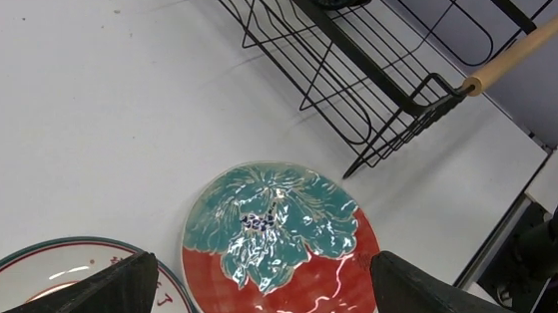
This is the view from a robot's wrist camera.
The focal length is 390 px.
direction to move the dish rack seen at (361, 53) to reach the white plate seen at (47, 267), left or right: left
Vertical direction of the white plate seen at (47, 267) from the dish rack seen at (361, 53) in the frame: down
